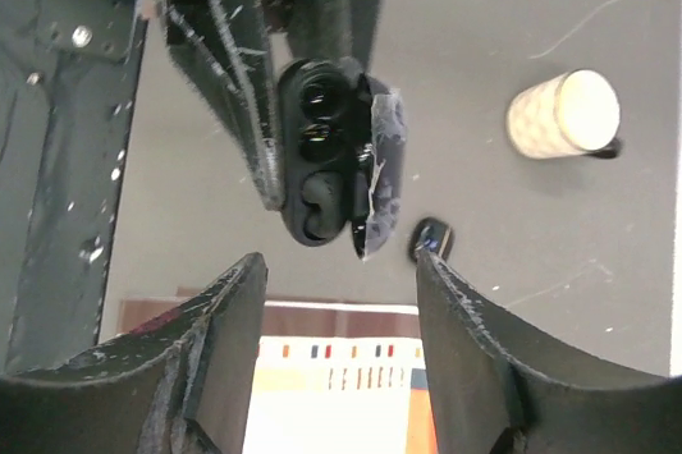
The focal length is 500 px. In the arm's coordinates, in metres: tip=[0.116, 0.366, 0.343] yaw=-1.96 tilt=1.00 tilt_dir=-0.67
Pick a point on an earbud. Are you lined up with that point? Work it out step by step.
Earbud: at (321, 191)
Going straight down, the gripper lands at: (198, 240)
Error right in the image ≈ 0.001 m
Error up in the image ≈ 0.023 m
Image right, in the arm's axes = (cos(yaw), sin(yaw)) = (cos(-1.96), sin(-1.96)) = (-0.379, -0.925)
Image up, in the arm's axes = (-sin(yaw), cos(yaw)) = (0.925, -0.379)
Move = error right * image right + error up * image up = 0.001 * (-0.379, -0.925) + 0.023 * (0.925, -0.379) = (0.021, -0.010) m
Target = tip + move = (0.116, 0.366) + (0.021, -0.010) = (0.137, 0.356) m
Length of the move = sqrt(0.021^2 + (-0.010)^2) = 0.023 m
Lined up (within 0.02 m)? 0.023 >= 0.02, so no
